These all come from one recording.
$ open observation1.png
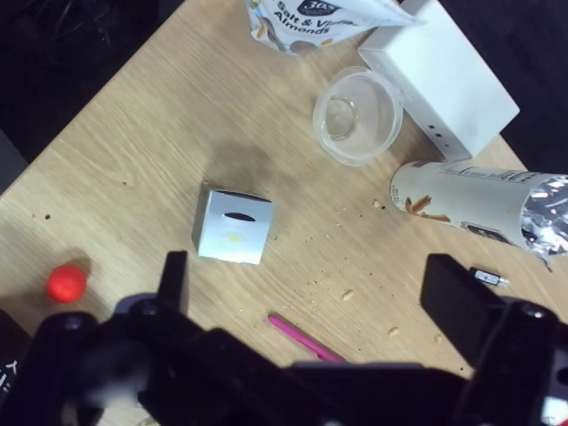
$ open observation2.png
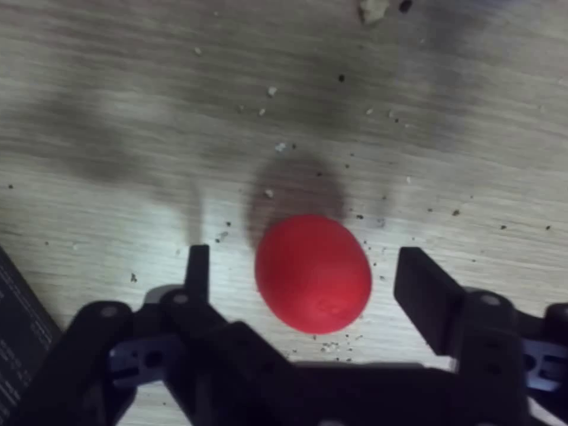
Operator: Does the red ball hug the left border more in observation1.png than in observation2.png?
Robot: yes
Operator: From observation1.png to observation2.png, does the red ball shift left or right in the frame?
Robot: right
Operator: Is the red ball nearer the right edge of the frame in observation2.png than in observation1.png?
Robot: yes
